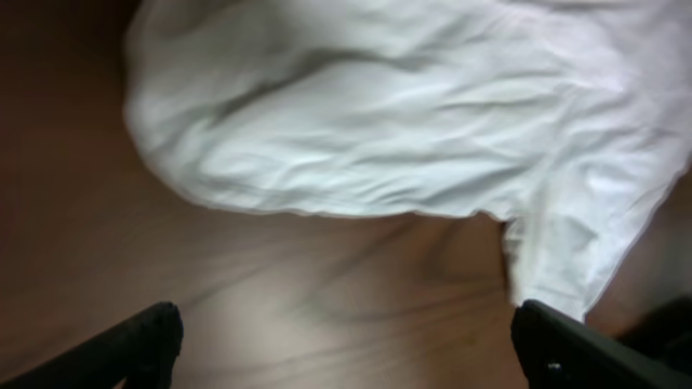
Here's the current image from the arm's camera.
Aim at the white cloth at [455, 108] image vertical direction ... up
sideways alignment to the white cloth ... right 3.2 inches
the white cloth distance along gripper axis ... 7.7 inches
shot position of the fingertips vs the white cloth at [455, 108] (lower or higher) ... lower
